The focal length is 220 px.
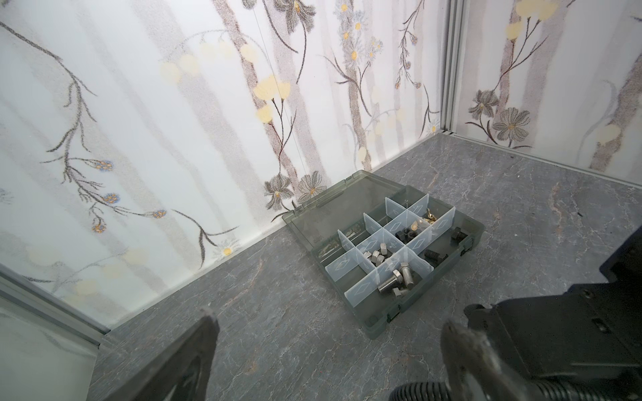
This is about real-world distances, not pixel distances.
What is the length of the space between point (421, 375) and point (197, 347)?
0.353 m

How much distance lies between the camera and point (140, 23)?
1.185ft

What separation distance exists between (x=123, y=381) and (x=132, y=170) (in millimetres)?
362

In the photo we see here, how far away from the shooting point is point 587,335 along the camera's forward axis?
124 millimetres

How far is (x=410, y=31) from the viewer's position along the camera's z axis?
638 millimetres

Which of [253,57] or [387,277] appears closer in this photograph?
[387,277]

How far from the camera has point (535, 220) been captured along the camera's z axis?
0.464 meters

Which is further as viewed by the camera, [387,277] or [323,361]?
[387,277]

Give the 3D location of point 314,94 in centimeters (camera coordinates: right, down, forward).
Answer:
(-2.8, -24.6, 56.7)

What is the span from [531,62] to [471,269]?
21.78 inches

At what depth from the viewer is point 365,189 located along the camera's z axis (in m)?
0.657

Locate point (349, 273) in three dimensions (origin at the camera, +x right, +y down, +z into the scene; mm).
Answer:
(49, 144, 456)

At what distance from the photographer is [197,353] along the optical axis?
82 millimetres

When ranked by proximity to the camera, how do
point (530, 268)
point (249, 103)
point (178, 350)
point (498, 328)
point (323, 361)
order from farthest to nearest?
point (249, 103), point (530, 268), point (323, 361), point (498, 328), point (178, 350)

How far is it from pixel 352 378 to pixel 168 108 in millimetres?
543

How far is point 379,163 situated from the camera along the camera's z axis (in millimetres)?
776

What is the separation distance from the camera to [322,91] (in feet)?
1.880
